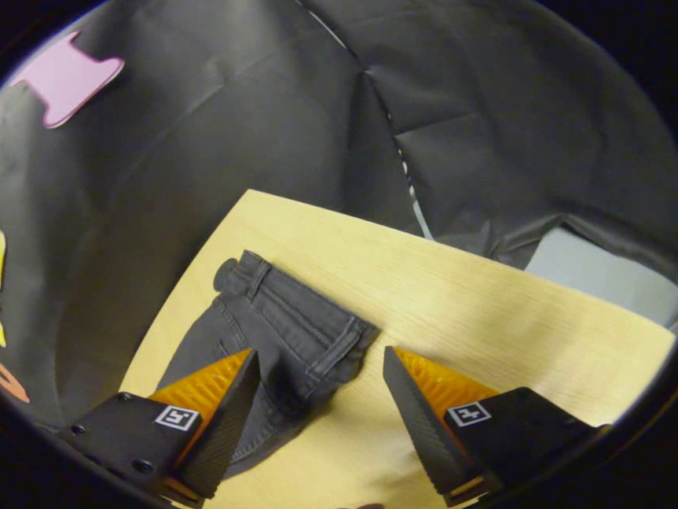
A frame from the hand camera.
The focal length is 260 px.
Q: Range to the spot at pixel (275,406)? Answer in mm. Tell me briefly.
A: Approximately 134 mm.
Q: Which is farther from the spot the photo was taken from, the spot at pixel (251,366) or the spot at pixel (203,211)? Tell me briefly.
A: The more distant is the spot at pixel (203,211).
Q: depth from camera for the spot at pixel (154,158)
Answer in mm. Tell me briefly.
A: 284 mm or so.
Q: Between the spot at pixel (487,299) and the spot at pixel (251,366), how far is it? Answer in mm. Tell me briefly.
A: It's about 150 mm.
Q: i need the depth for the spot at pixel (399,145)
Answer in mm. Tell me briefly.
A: Maybe 581 mm.
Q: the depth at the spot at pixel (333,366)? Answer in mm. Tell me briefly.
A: It's roughly 138 mm from the lens.
